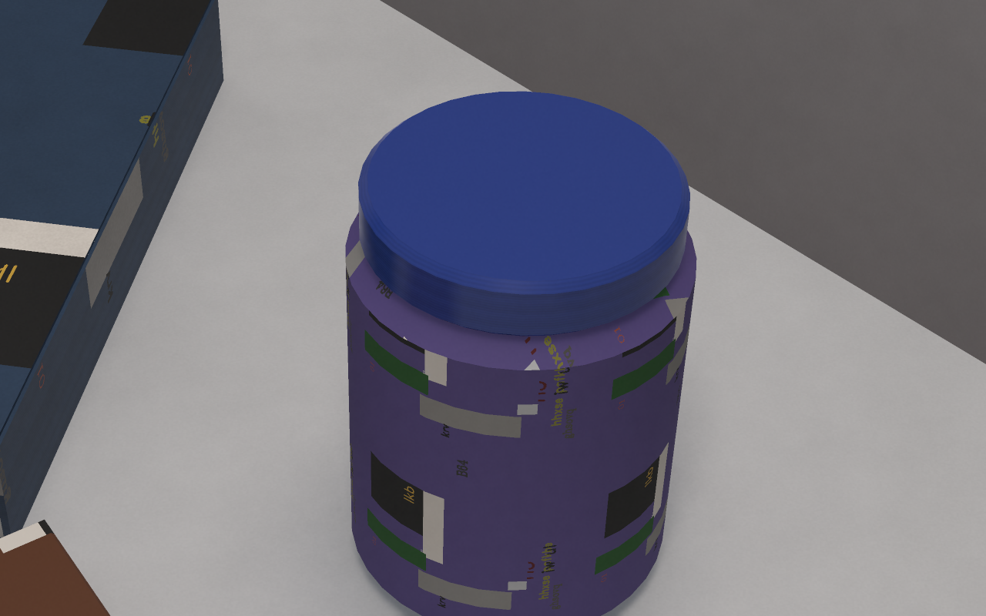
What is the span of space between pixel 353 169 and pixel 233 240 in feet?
0.16

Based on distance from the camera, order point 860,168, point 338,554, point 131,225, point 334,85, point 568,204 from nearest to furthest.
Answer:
point 568,204 < point 338,554 < point 131,225 < point 334,85 < point 860,168

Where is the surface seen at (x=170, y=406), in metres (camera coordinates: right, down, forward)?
(-0.087, 0.027, 0.529)

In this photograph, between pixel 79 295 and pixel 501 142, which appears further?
pixel 79 295

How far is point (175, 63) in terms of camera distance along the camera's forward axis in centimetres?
59.4

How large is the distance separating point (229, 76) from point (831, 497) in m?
0.26

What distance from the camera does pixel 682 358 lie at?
44.1 cm

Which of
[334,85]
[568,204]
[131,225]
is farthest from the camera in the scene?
[334,85]

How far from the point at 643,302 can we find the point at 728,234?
184 millimetres

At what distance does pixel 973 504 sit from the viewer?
510 millimetres

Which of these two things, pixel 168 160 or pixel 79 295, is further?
pixel 168 160

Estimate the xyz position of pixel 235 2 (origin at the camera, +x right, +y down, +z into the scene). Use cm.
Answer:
(-9.0, -10.6, 68.4)

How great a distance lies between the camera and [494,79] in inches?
25.71

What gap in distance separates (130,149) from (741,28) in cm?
33.1

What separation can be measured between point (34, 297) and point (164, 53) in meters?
0.12

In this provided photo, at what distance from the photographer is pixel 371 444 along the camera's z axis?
0.45 m

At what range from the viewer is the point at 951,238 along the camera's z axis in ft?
2.55

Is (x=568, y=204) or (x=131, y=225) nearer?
(x=568, y=204)

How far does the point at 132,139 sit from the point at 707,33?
0.33m

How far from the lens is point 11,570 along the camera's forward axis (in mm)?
456

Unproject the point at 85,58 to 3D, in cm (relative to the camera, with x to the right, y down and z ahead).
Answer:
(-12.3, -7.6, 59.5)

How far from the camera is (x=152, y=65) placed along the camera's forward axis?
0.59m

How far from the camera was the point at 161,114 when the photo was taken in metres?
0.58
